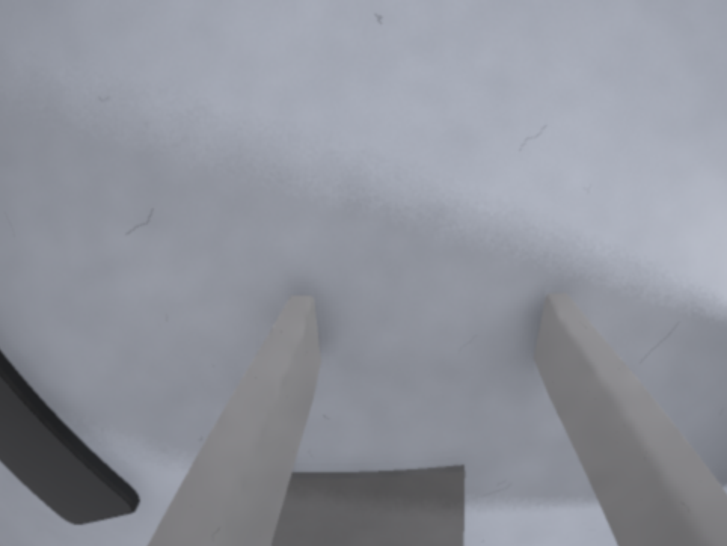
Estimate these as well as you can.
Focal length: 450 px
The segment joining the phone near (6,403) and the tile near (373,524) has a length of 16.1 cm.
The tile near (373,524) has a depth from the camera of 16.1 cm.
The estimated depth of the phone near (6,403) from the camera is 14.6 cm.
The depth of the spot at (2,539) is 25.0 cm.
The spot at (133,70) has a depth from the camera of 9.6 cm.
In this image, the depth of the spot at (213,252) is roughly 11.6 cm.
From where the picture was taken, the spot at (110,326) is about 13.1 cm away.
